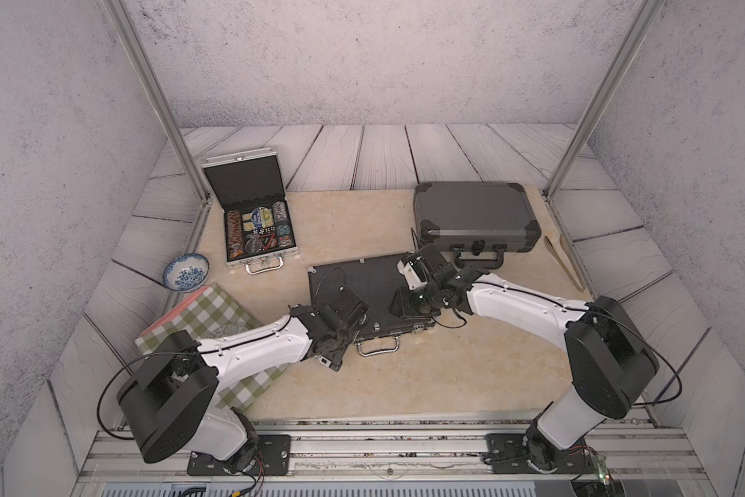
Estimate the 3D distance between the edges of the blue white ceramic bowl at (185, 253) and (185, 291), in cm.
10.2
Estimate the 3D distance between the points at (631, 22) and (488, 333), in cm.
80.8
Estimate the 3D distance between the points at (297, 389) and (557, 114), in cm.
101.2
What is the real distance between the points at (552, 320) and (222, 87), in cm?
93.1
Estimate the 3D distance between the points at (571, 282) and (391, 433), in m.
0.627
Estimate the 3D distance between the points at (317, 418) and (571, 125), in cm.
104.4
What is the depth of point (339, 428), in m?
0.809
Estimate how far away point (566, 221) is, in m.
1.204
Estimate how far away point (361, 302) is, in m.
0.687
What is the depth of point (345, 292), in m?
0.685
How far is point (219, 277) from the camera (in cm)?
103.3
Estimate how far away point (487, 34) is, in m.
0.886
